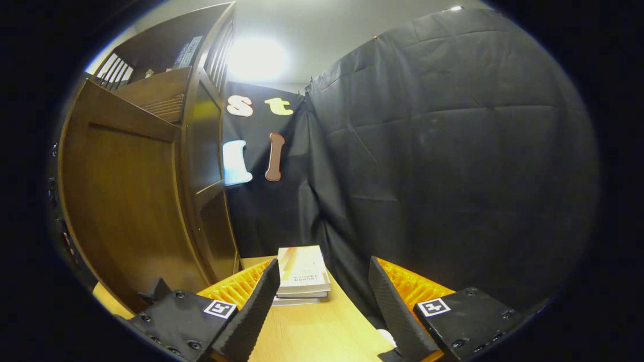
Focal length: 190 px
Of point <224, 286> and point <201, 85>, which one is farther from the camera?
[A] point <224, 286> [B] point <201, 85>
B
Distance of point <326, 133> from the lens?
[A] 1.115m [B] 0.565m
A
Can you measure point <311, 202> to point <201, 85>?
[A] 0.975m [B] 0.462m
A
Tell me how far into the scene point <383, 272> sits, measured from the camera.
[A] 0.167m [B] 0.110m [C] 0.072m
B
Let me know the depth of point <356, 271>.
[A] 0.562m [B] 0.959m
B
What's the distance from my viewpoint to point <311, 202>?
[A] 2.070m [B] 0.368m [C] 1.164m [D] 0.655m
C
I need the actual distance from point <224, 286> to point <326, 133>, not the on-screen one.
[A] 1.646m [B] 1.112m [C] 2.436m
B
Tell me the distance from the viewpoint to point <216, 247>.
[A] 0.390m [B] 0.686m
A
